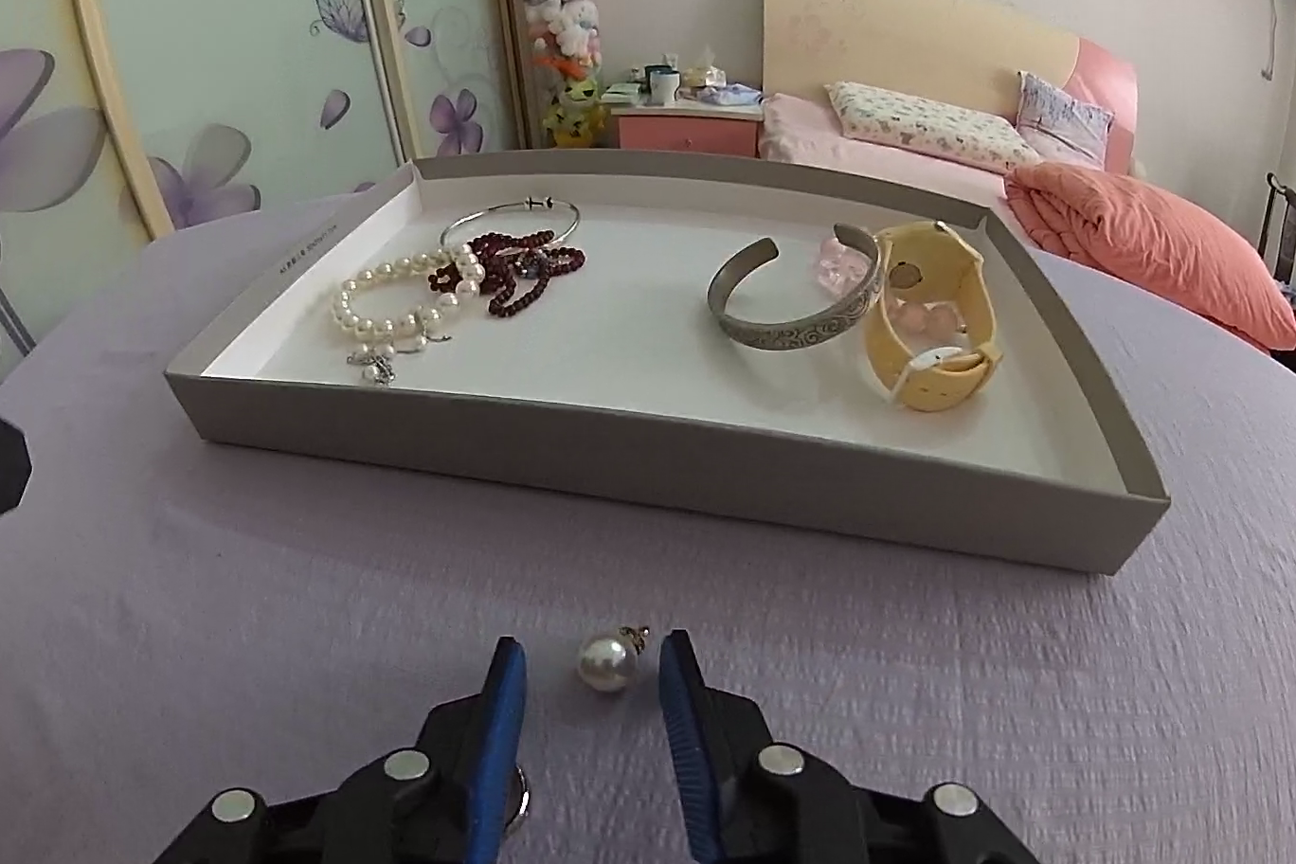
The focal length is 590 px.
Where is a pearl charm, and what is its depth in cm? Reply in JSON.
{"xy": [607, 657], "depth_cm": 12.3}
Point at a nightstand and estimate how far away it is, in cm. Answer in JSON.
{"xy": [687, 123], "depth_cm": 152.0}
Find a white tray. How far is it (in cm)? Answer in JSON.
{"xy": [613, 387], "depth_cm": 19.0}
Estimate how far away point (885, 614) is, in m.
0.132
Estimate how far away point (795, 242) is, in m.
0.251
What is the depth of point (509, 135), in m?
1.821
